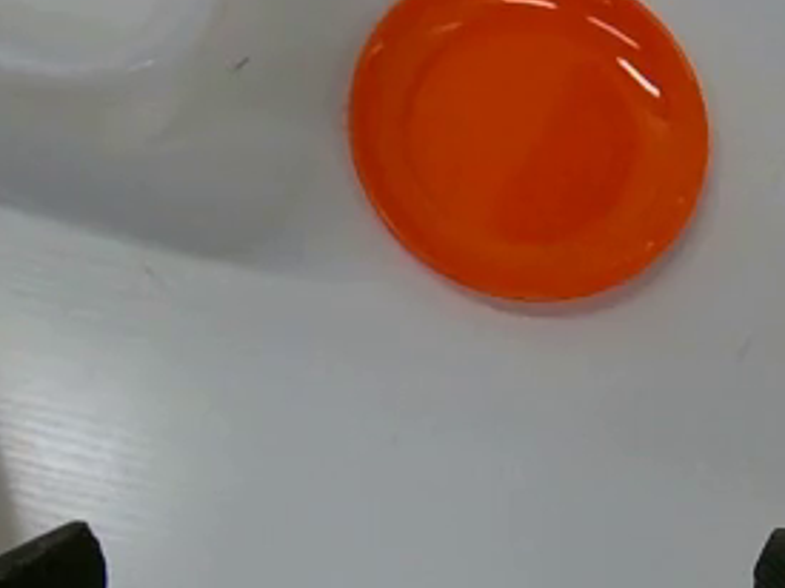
Before I do anything, I need to know how wide the orange plate is. [millimetres]
149 millimeters
I want to know how far the orange plate is from the camera. [millimetres]
466 millimeters
